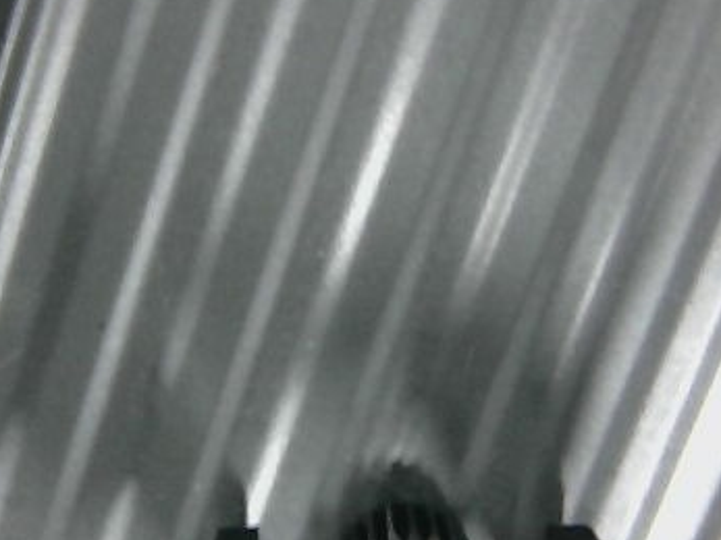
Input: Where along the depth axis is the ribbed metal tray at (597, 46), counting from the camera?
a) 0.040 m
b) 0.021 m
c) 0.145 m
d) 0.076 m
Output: c) 0.145 m
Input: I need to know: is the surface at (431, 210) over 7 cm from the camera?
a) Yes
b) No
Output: a) Yes
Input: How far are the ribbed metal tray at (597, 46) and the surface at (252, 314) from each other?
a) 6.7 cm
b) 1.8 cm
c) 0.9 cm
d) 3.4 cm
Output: a) 6.7 cm
